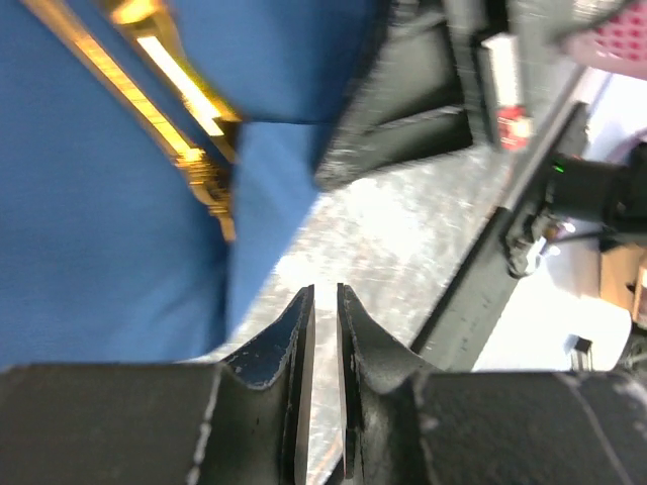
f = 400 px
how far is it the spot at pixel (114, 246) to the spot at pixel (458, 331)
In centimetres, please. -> ~32 centimetres
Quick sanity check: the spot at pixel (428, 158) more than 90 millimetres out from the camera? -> Yes
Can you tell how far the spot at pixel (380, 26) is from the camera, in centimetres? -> ~16 centimetres
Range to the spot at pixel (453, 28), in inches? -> ~6 inches
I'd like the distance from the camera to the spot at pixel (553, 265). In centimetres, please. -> ~53 centimetres
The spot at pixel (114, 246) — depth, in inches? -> ~6 inches
